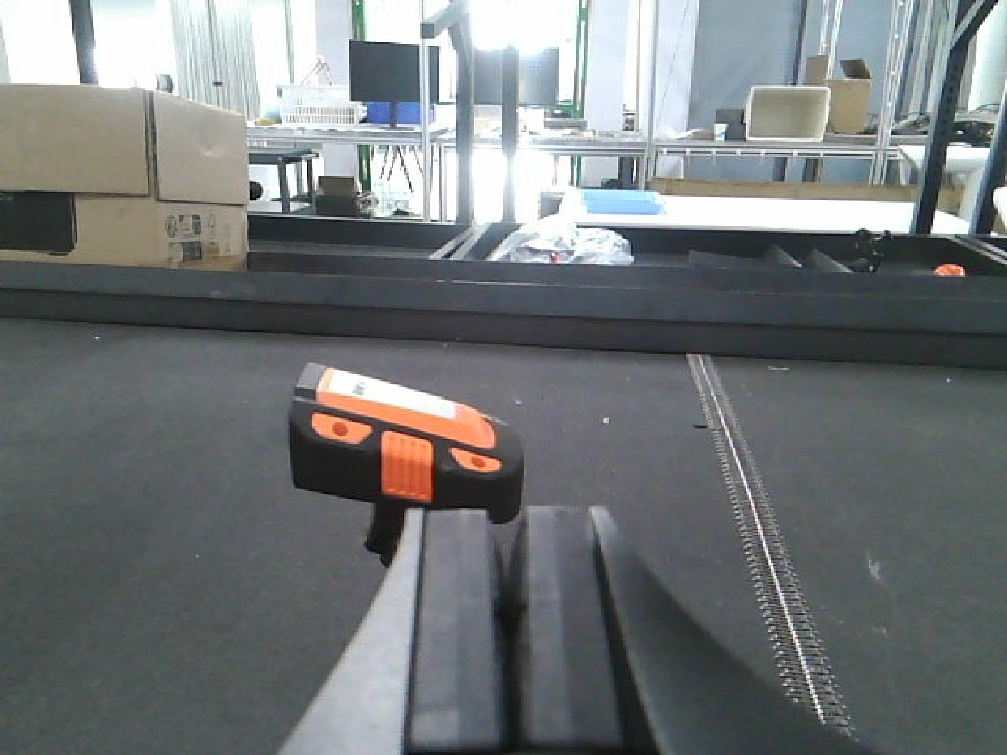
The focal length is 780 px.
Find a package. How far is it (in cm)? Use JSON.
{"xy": [117, 176], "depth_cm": 98.7}
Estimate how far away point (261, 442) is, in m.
0.693
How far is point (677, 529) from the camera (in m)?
0.569
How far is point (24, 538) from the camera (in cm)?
54.7
